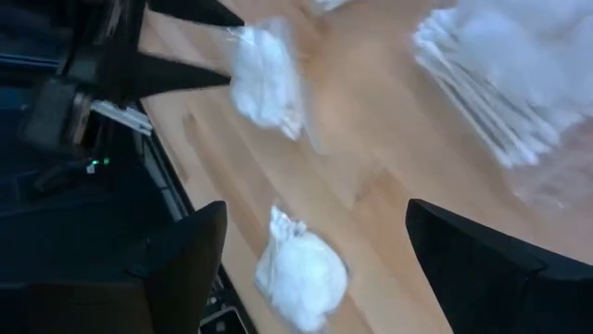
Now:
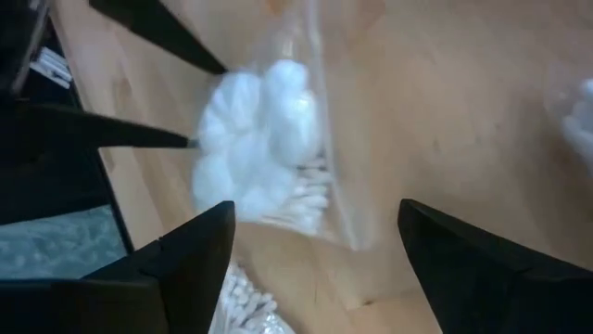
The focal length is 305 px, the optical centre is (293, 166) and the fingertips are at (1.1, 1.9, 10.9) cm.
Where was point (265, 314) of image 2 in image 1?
[301, 235]
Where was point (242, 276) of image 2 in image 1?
[282, 213]
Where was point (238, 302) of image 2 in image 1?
[282, 228]
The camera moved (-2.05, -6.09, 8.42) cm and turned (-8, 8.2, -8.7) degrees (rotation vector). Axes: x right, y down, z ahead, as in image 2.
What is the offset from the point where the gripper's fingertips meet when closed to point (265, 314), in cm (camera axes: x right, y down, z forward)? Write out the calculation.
Same point in image 1: (301, 235)
Lens distortion: small
Corrected for the turn = (301, 235) rotated by (8, -8.2, 8.7) degrees = (250, 189)
Disparity in y = 189 - 314 = -125 px
Pixels from centre = 189 - 166 = 23 px
Depth = (focal length * move down - pixels from centre * move ahead) / disparity = (305 * (-6.09) - 23 * 8.42) / (-125) = (-1857.45 - 193.66) / (-125) = -2051.11 / (-125) = 16.4 cm
Right of the camera = (x - centre x) * depth / focal length = (265 - 293) * 16.4 / 305 = -1.5 cm
Down from the camera = (y - centre y) * depth / focal length = (314 - 166) * 16.4 / 305 = 8.0 cm
Offset = (right, down, depth) - fingertips = (-1.5, 8.0, 16.4) - (1.1, 1.9, 10.9) = (-2.6, 6.1, 5.5) cm
If I closed now, would that point be between the fingertips? no
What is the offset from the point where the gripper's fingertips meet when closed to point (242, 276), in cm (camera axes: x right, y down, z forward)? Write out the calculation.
Same point in image 1: (282, 213)
Lens distortion: small
Corrected for the turn = (282, 213) rotated by (8, -8.2, 8.7) degrees = (234, 165)
Disparity in y = 165 - 276 = -111 px
Pixels from centre = 165 - 166 = -1 px
Depth = (focal length * move down - pixels from centre * move ahead) / disparity = (305 * (-6.09) - (-1) * 8.42) / (-111) = (-1857.45 - (-8.42)) / (-111) = -1849.03 / (-111) = 16.7 cm
Right of the camera = (x - centre x) * depth / focal length = (242 - 293) * 16.7 / 305 = -2.8 cm
Down from the camera = (y - centre y) * depth / focal length = (276 - 166) * 16.7 / 305 = 6.0 cm
Offset = (right, down, depth) - fingertips = (-2.8, 6.0, 16.7) - (1.1, 1.9, 10.9) = (-3.9, 4.1, 5.8) cm
If I closed now, would that point be between the fingertips? no
